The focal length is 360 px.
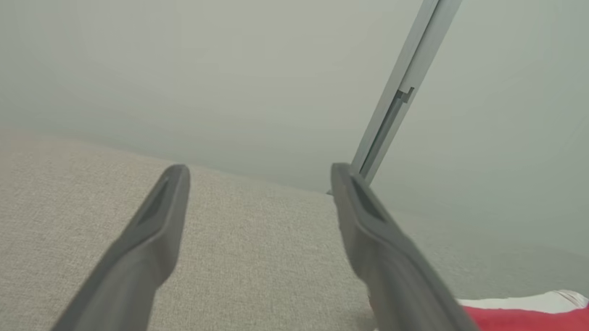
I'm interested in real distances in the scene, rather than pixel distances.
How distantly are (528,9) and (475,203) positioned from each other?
1.429 feet

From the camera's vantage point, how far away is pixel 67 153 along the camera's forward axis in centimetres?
38.4

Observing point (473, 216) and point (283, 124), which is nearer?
point (283, 124)

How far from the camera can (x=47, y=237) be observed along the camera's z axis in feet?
0.872

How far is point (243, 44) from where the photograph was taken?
614 mm

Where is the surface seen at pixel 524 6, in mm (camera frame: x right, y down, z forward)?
(434, -299, 673)

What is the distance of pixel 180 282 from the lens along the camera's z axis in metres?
0.270

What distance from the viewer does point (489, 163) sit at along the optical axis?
0.835 metres

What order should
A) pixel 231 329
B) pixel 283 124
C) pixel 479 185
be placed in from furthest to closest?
pixel 479 185
pixel 283 124
pixel 231 329

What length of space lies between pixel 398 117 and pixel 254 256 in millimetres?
525

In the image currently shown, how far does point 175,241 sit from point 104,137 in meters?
0.655

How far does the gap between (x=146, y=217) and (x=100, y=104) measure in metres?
0.633

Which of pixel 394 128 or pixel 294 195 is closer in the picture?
pixel 294 195

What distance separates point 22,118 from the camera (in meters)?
0.602

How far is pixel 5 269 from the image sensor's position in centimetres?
23.0

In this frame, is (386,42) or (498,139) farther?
(498,139)

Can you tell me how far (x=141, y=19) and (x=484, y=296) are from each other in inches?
23.94

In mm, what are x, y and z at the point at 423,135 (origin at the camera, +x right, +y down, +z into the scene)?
(272, -65, 781)

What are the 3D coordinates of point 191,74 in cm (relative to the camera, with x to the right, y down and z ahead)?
(-18.7, -16.3, 62.2)

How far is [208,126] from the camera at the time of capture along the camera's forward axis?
2.222 ft

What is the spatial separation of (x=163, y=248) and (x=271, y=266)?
0.817ft

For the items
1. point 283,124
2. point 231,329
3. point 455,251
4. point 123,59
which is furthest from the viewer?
point 283,124

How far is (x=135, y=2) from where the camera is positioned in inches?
21.44
